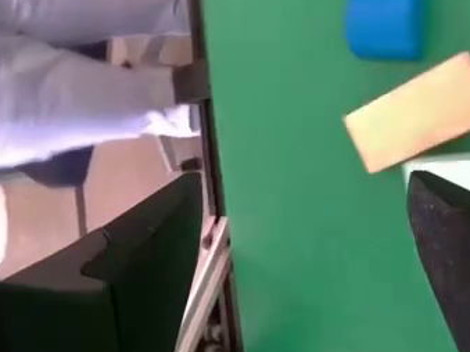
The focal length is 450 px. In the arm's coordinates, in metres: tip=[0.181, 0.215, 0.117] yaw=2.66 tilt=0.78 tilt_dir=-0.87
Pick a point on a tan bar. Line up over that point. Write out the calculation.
Tan bar: pixel (423, 111)
Where the gripper would land: (461, 140)
Error right in the picture ≈ -0.016 m
Error up in the picture ≈ 0.011 m
Picture right, in the arm's axes = (cos(yaw), sin(yaw)) = (cos(2.66), sin(2.66)) = (-0.886, 0.463)
Picture up, in the arm's axes = (-sin(yaw), cos(yaw)) = (-0.463, -0.886)
Move = error right * picture right + error up * picture up = -0.016 * (-0.886, 0.463) + 0.011 * (-0.463, -0.886) = (0.009, -0.017) m
Goal = tip + move = (0.181, 0.215) + (0.009, -0.017) = (0.190, 0.198) m
Length of the move = sqrt(0.009^2 + (-0.017)^2) = 0.019 m
Already lined up (within 0.02 m)? 0.019 < 0.02, so yes
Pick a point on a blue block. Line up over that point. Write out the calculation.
Blue block: pixel (388, 14)
Where the gripper would land: (461, 140)
Error right in the picture ≈ -0.029 m
Error up in the picture ≈ 0.054 m
Picture right, in the arm's axes = (cos(yaw), sin(yaw)) = (cos(2.66), sin(2.66)) = (-0.886, 0.463)
Picture up, in the arm's axes = (-sin(yaw), cos(yaw)) = (-0.463, -0.886)
Move = error right * picture right + error up * picture up = -0.029 * (-0.886, 0.463) + 0.054 * (-0.463, -0.886) = (0.001, -0.061) m
Goal = tip + move = (0.181, 0.215) + (0.001, -0.061) = (0.182, 0.154) m
Length of the move = sqrt(0.001^2 + (-0.061)^2) = 0.061 m
Already lined up (within 0.02 m)? 0.061 >= 0.02, so no
